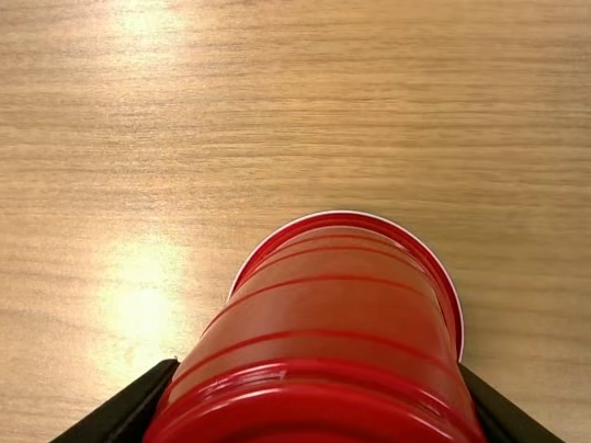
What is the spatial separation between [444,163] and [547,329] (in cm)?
7.7

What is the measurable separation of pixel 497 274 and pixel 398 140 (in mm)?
65

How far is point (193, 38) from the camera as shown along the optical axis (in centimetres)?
17.1

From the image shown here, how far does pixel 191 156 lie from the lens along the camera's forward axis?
0.17 meters

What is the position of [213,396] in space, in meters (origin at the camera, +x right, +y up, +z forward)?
(-0.012, -0.025, 0.060)

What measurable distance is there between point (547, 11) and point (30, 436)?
27.8cm

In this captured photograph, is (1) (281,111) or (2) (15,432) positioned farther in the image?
(2) (15,432)

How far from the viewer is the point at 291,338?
0.215 feet

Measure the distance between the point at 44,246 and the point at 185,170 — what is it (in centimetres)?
7.2

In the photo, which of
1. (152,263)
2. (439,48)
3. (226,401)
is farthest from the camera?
(152,263)

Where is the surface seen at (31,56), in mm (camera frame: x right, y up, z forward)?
(-110, 69, 180)

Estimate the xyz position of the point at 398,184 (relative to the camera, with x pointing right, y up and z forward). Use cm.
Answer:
(4.0, 1.4, 16.5)

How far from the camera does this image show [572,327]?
0.16 meters

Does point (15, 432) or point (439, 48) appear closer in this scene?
point (439, 48)

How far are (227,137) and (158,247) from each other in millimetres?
54

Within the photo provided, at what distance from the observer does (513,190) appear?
0.524 feet

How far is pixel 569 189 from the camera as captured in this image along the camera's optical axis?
157mm

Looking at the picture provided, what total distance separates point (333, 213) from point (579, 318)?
0.10m

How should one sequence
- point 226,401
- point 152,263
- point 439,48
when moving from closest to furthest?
point 226,401
point 439,48
point 152,263

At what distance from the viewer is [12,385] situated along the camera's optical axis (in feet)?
0.63

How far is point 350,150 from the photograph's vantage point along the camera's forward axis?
16.6 centimetres

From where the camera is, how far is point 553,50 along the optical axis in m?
0.15

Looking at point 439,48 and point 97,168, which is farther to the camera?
point 97,168
